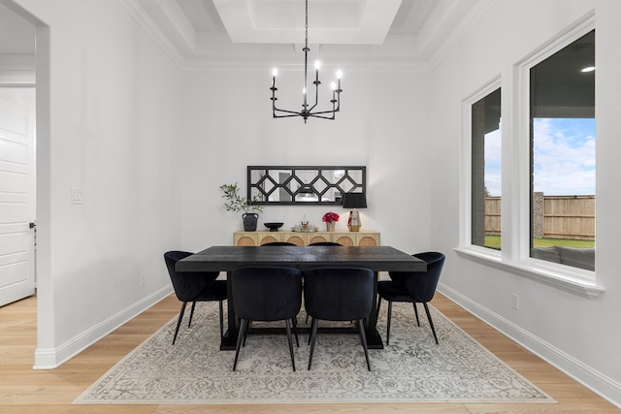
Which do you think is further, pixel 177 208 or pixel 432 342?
pixel 177 208

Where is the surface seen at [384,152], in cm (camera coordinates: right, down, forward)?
(112, -82, 494)

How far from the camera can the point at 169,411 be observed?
73.9 inches

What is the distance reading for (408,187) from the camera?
4.95 meters

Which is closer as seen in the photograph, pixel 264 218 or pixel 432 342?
pixel 432 342

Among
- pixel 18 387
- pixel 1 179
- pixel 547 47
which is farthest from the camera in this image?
pixel 1 179

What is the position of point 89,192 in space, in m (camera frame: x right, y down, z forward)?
(-1.87, -0.12, 2.77)

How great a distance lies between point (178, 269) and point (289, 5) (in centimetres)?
327

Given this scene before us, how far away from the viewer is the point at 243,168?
491 centimetres

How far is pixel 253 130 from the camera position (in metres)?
4.92

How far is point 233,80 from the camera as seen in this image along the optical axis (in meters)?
4.91

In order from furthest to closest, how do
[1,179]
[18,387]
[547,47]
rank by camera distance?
[1,179]
[547,47]
[18,387]

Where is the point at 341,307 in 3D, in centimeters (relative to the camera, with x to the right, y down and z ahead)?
(21, 71, 229)

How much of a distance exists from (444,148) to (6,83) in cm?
552

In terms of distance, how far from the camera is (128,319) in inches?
132

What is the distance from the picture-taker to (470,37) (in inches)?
145

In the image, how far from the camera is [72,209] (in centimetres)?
256

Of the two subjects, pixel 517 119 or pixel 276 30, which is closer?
pixel 517 119

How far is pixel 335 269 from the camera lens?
2.26m

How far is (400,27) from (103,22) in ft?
11.8

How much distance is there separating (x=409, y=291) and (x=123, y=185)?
293 cm

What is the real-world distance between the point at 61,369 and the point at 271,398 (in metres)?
1.57

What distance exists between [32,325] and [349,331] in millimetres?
3071
